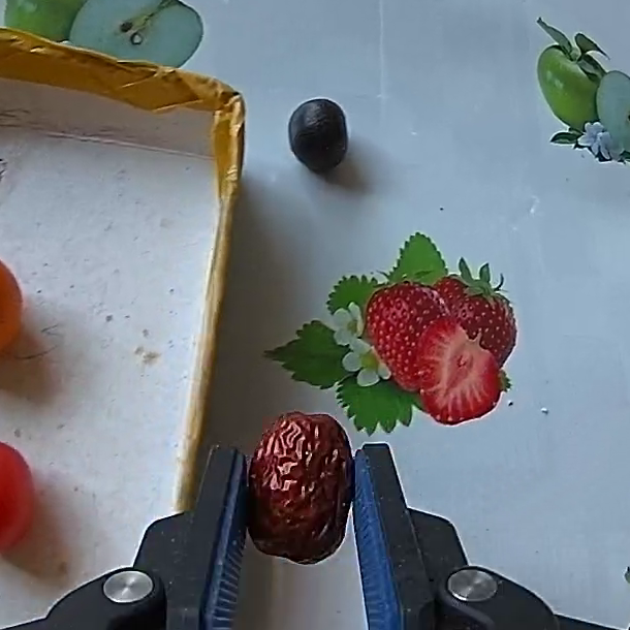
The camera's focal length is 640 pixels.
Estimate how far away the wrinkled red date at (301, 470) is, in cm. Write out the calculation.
Actual size ≈ 2.9 cm
Endpoints: (301, 412), (301, 564)
Apparent size = 564 - 412 = 152 px
Distance from the camera = focal length · actual size / apparent size = 640 · 2.9 / 152 = 12.2 cm
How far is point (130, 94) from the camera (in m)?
0.216
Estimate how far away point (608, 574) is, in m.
0.195
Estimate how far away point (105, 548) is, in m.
0.174
